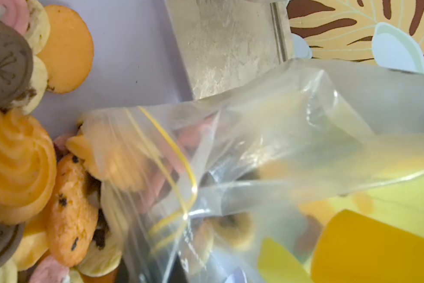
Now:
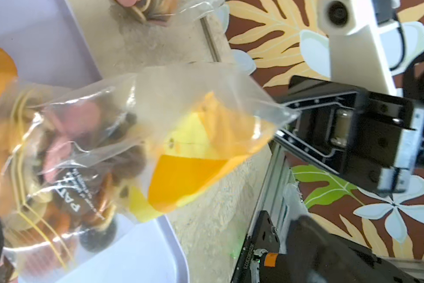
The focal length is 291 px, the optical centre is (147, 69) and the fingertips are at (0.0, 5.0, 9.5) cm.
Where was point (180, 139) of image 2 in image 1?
[385, 194]
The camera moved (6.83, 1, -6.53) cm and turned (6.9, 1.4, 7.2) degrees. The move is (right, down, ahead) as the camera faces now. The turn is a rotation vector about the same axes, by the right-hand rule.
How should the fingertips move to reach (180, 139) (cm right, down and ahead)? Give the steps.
Match in image 1: (385, 194)
Lens distortion: small
With the camera's turn undone = (385, 194) rotated by (-6.9, -1.4, -7.2) degrees = (402, 202)
Parallax in x = 402 − 180 = 222 px
Pixels from centre = 402 − 147 = 255 px
Depth = (focal length × move right − pixels from centre × move ahead) / parallax = (291 × 6.83 − 255 × (-6.53)) / 222 = (1987.53 − (-1665.15)) / 222 = 3652.68 / 222 = 16.5 cm
Right of the camera ≈ 1.9 cm
Down from the camera ≈ 3.7 cm
Offset = (right, down, depth) − fingertips = (1.9, 3.7, 16.5) − (0.0, 5.0, 9.5) = (1.9, -1.3, 7.0) cm
Between the fingers? no
